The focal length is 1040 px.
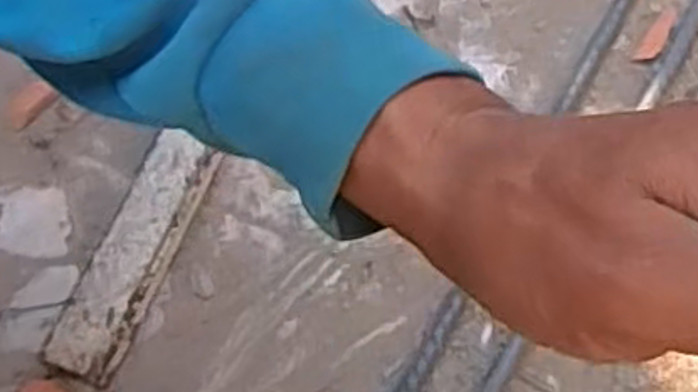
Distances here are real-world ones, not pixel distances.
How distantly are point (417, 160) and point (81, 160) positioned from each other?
0.431 meters

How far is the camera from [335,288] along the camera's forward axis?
0.596 m

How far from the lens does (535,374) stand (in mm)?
568

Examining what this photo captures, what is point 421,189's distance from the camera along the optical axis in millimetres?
244

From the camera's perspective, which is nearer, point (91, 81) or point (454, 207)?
point (454, 207)

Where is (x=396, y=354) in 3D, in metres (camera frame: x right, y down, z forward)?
(0.027, 0.087, 0.580)

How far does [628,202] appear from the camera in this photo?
0.207 meters

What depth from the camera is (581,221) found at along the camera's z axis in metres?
0.211

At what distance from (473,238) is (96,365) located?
388 mm

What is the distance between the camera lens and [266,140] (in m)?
0.280

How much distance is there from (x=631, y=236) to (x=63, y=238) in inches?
18.65

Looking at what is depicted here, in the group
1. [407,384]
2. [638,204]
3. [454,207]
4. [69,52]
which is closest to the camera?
[638,204]

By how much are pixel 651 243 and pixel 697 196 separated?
14mm

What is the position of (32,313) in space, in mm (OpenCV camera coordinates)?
(-178, 66, 605)

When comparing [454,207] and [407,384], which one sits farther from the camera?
[407,384]

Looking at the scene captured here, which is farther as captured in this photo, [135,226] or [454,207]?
[135,226]

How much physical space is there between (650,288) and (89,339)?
42.8 centimetres

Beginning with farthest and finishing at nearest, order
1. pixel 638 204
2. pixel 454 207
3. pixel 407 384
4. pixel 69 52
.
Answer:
pixel 407 384, pixel 69 52, pixel 454 207, pixel 638 204

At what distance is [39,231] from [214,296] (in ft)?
0.379

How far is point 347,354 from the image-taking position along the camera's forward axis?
583 mm

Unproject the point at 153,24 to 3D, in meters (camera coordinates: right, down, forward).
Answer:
(-0.053, -0.047, 0.284)

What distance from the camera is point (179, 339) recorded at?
23.27 inches

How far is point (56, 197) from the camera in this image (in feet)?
2.078
